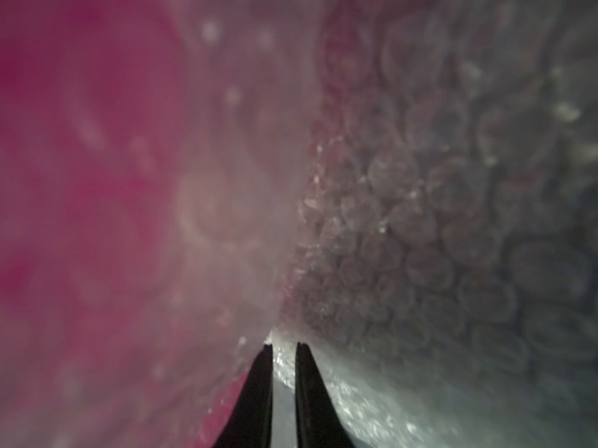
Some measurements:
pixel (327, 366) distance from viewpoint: 4.0 inches
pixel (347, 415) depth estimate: 4.3 inches
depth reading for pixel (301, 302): 3.9 inches
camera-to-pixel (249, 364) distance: 4.3 inches
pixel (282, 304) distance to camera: 4.3 inches
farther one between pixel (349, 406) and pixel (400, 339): pixel (349, 406)
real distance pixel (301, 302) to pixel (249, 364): 1.5 inches
